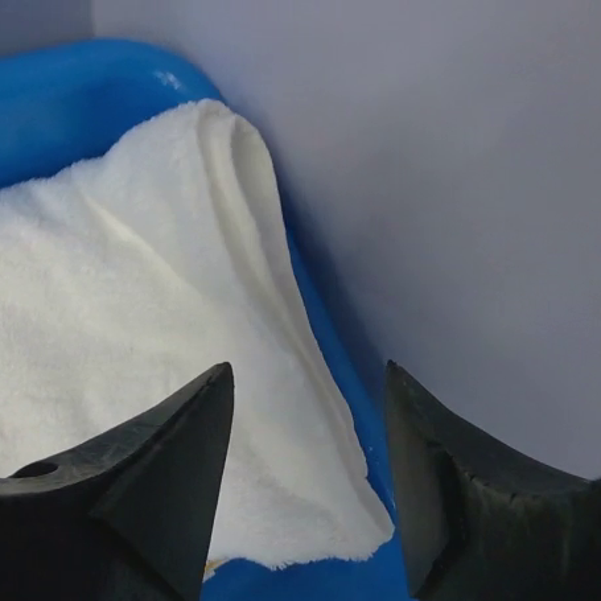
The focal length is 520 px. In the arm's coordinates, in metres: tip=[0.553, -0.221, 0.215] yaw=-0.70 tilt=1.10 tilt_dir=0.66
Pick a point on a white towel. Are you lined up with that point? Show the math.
White towel: pixel (60, 303)
Where the gripper would land, going straight down: (244, 389)
Error right in the image: about -0.077 m
Error up in the image: about 0.037 m
Image right, in the arm's axes = (cos(yaw), sin(yaw)) = (cos(-0.70), sin(-0.70)) = (0.765, -0.644)
Image up, in the arm's axes = (-sin(yaw), cos(yaw)) = (0.644, 0.765)
Move = error right * image right + error up * image up = -0.077 * (0.765, -0.644) + 0.037 * (0.644, 0.765) = (-0.035, 0.078) m
New position = tip + move = (0.553, -0.221) + (-0.035, 0.078) = (0.518, -0.143) m
Distance to move = sqrt((-0.035)^2 + 0.078^2) = 0.085 m
Lined up (within 0.02 m)? 0.085 >= 0.02, so no
